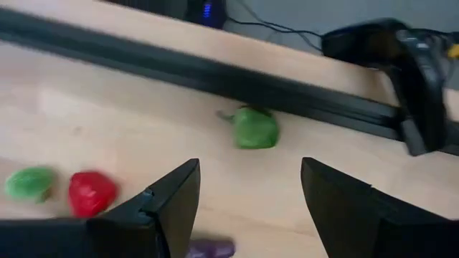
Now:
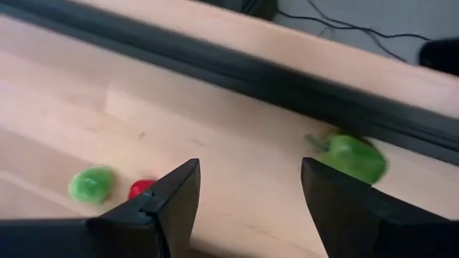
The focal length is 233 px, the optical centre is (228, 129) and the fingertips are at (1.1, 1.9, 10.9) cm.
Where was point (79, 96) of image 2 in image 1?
[10, 98]
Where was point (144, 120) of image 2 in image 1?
[80, 116]
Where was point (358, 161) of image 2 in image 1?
[255, 126]
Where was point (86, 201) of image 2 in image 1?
[24, 199]
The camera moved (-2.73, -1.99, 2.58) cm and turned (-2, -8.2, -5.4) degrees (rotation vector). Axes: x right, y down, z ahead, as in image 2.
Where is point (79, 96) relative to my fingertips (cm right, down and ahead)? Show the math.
Same point in image 1: (10, 98)
Lens distortion: small
Without the rotation = (10, 98) rotated by (2, 8.2, 5.4) degrees = (68, 77)
Parallax in y = 77 − 96 = -19 px
Pixels from centre = 77 − 129 = -52 px
Depth = (focal length × move down − pixels from centre × move ahead) ÷ parallax = (233 × (-1.99) − (-52) × 2.58) ÷ (-19) = (-463.67 − (-134.16)) ÷ (-19) = -329.51 ÷ (-19) = 17.3 cm
Right of the camera = (x − centre x) × depth ÷ focal length = (79 − 228) × 17.3 ÷ 233 = -11.1 cm
Down from the camera = (y − centre y) × depth ÷ focal length = (96 − 129) × 17.3 ÷ 233 = -2.5 cm
From the fingertips = (right, down, depth) − fingertips = (-11.1, -2.5, 17.3) − (1.1, 1.9, 10.9) = (-12.2, -4.4, 6.4) cm
Would closing now pinch that exact spot? no
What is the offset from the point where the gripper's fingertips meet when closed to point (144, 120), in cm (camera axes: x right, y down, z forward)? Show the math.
Same point in image 1: (80, 116)
Lens distortion: small
Without the rotation = (80, 116) rotated by (2, 8.2, 5.4) degrees = (125, 98)
Parallax in y = 98 − 120 = -22 px
Pixels from centre = 98 − 129 = -31 px
Depth = (focal length × move down − pixels from centre × move ahead) ÷ parallax = (233 × (-1.99) − (-31) × 2.58) ÷ (-22) = (-463.67 − (-79.98)) ÷ (-22) = -383.69 ÷ (-22) = 17.4 cm
Right of the camera = (x − centre x) × depth ÷ focal length = (144 − 228) × 17.4 ÷ 233 = -6.3 cm
Down from the camera = (y − centre y) × depth ÷ focal length = (120 − 129) × 17.4 ÷ 233 = -0.7 cm
From the fingertips = (right, down, depth) − fingertips = (-6.3, -0.7, 17.4) − (1.1, 1.9, 10.9) = (-7.4, -2.6, 6.5) cm
Would closing now pinch that exact spot? no
